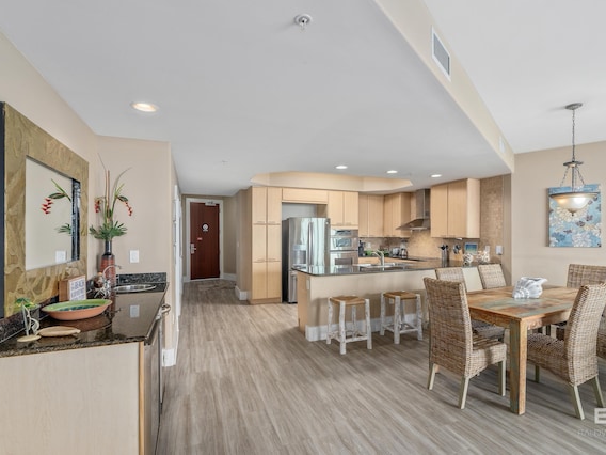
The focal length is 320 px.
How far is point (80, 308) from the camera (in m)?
1.875
